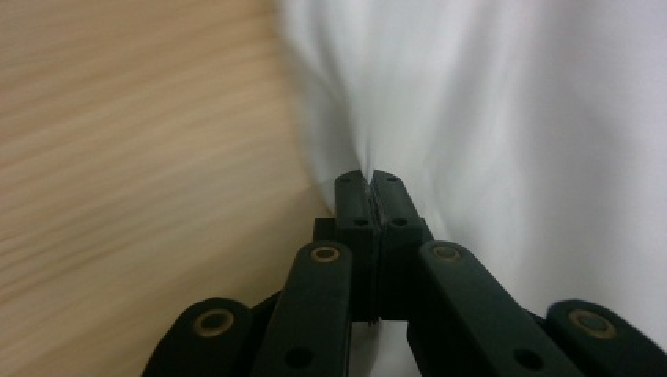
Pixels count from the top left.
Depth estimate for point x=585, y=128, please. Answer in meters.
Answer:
0.135 m
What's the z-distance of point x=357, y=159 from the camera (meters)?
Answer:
0.113 m
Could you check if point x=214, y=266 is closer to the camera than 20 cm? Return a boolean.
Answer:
true
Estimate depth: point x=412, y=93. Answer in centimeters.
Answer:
12.9 cm
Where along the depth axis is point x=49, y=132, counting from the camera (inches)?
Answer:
5.0 in
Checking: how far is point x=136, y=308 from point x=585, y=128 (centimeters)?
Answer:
17.8 cm
